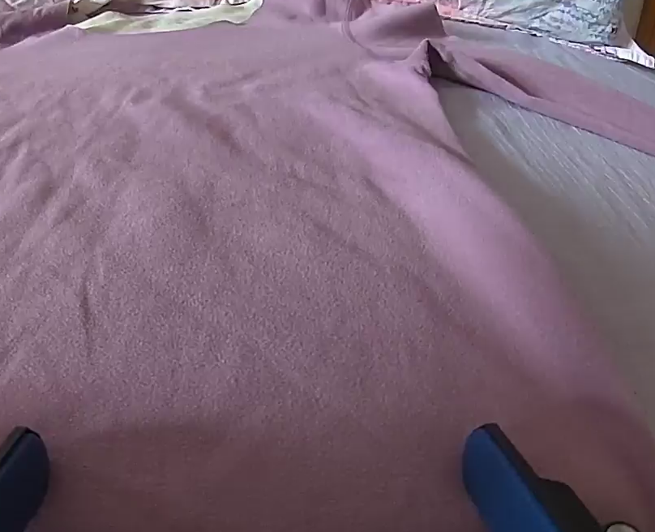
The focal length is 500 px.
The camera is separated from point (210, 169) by 8.0 in.
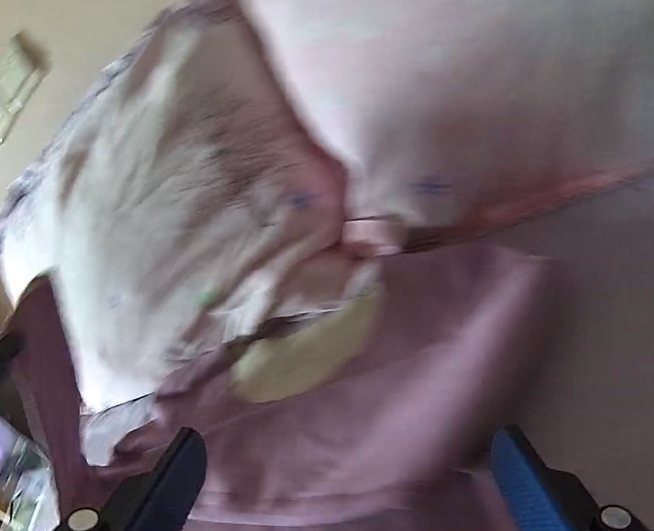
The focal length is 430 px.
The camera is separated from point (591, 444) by 6.9 in.
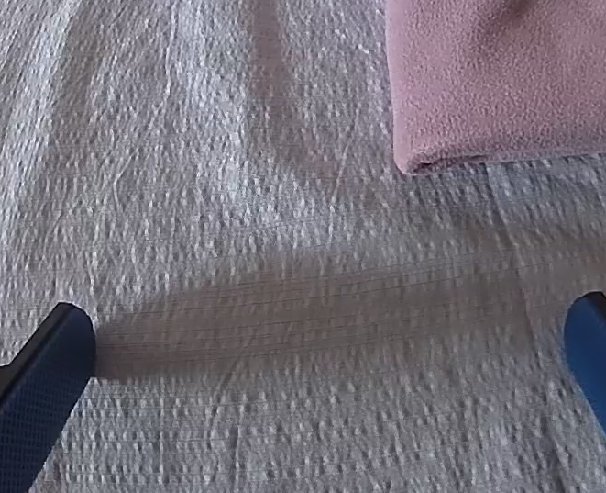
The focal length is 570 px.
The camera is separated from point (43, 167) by 5.3 in.
